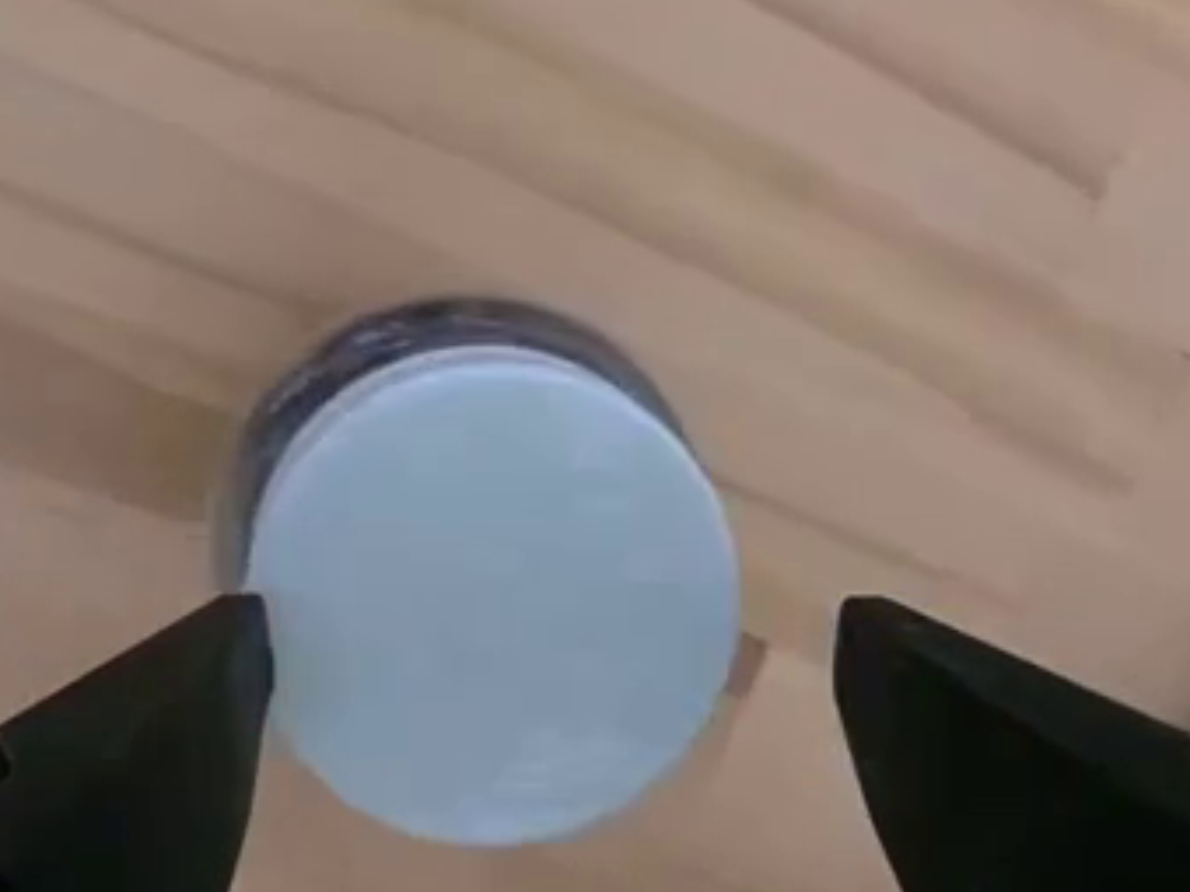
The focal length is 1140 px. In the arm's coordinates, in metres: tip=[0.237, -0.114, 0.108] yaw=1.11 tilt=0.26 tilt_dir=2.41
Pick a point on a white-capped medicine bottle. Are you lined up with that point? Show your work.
White-capped medicine bottle: pixel (484, 613)
Where the gripper would land: (558, 619)
Error right in the image ≈ -0.007 m
Error up in the image ≈ 0.001 m
Image right, in the arm's axes = (cos(yaw), sin(yaw)) = (cos(1.11), sin(1.11)) = (0.445, 0.896)
Image up, in the arm's axes = (-sin(yaw), cos(yaw)) = (-0.896, 0.445)
Move = error right × image right + error up × image up = -0.007 × (0.445, 0.896) + 0.001 × (-0.896, 0.445) = (-0.004, -0.006) m
Target = tip + move = (0.237, -0.114) + (-0.004, -0.006) = (0.233, -0.120) m
Length of the move = √((-0.004)² + (-0.006)²) = 0.007 m
Lined up (within 0.02 m)? 0.007 < 0.02, so yes
